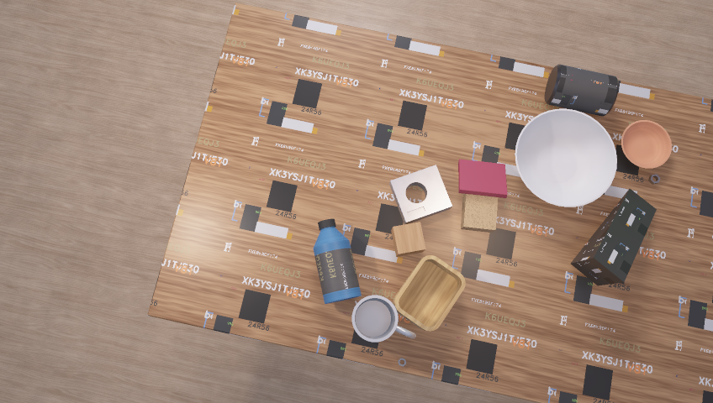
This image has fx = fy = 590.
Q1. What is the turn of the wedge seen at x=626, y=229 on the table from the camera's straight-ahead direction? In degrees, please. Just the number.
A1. 39

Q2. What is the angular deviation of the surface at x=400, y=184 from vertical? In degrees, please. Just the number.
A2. 90

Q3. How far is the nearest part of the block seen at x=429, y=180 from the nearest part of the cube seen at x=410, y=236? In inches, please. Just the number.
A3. 0.2

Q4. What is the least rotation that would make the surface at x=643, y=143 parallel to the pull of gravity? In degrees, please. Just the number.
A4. 90

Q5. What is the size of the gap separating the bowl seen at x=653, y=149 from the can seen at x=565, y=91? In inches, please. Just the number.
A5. 1.8

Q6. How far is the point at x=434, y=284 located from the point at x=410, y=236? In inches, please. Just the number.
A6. 3.9

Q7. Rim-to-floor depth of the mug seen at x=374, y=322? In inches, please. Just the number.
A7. 3.5

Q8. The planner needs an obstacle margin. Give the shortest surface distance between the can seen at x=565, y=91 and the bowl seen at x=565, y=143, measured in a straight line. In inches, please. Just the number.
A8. 0.4

